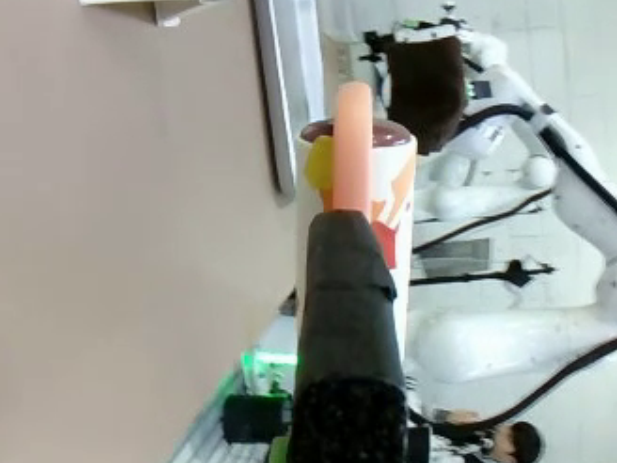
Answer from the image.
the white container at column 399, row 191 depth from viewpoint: 20.3 centimeters.
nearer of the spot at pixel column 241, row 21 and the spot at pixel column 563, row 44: The spot at pixel column 241, row 21.
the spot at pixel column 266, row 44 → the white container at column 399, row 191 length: 68.8 centimeters.
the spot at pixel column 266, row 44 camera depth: 84.8 centimeters.
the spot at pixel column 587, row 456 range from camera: 420.7 centimeters.
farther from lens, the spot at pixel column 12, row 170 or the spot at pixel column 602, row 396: The spot at pixel column 602, row 396.
